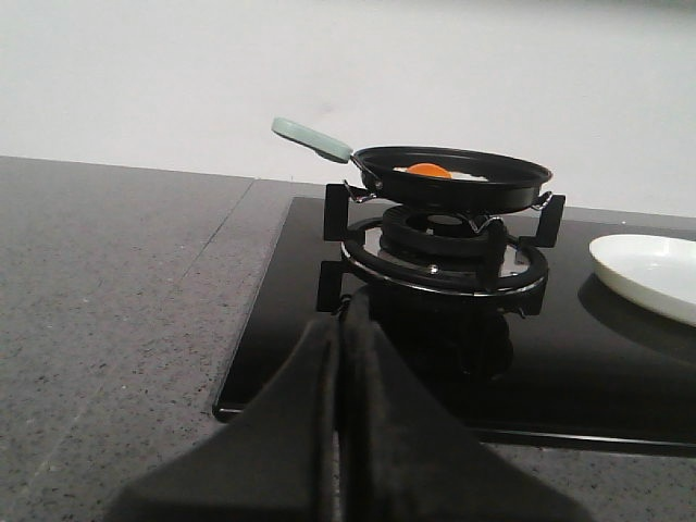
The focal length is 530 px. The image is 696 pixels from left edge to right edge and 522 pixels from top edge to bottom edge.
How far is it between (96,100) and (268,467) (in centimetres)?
73.4

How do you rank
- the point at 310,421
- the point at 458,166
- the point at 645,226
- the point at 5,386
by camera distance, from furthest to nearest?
the point at 645,226 > the point at 458,166 > the point at 5,386 > the point at 310,421

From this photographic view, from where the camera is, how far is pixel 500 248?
1.306 ft

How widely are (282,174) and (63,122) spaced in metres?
0.29

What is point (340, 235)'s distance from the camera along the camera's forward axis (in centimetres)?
45.4

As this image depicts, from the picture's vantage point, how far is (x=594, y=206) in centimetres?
75.5

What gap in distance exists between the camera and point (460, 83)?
0.69m

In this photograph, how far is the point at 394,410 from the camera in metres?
0.08

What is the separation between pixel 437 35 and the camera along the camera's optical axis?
672mm

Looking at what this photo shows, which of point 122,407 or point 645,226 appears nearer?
point 122,407

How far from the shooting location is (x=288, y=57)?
678mm

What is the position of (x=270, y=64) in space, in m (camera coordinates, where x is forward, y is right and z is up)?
(0.681, -0.100, 0.219)

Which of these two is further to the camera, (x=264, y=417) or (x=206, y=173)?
(x=206, y=173)

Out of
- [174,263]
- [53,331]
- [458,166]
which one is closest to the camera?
[53,331]

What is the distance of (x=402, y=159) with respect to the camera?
1.700ft

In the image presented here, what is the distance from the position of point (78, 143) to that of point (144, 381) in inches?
21.36

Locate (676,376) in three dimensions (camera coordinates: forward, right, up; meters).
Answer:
(0.317, 0.193, -0.082)

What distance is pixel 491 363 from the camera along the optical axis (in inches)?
12.31

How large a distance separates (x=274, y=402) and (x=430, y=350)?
0.822 ft

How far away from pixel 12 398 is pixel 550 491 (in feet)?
0.88

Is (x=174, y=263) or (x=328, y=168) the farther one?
(x=328, y=168)

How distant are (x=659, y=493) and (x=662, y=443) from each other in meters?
0.04

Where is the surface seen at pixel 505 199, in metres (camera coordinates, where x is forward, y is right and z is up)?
(0.393, 0.115, 0.027)
